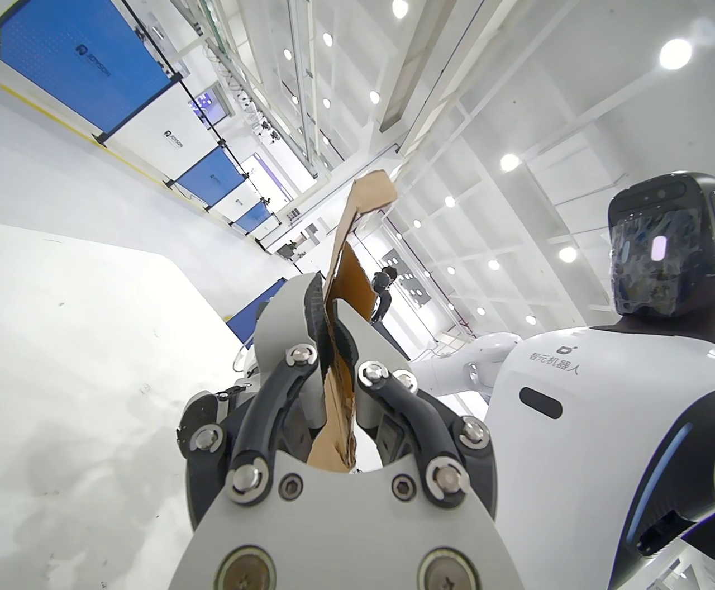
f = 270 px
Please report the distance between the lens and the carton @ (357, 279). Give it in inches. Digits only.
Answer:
5
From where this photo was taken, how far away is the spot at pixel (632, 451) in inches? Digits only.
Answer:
10
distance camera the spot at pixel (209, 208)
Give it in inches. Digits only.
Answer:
197
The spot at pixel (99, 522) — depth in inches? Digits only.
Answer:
9
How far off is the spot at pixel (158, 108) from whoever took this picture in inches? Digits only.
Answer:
114
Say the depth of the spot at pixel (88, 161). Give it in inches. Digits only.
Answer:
89
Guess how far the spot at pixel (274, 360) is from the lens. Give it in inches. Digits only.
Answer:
4
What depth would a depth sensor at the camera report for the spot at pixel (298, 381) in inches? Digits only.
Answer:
3
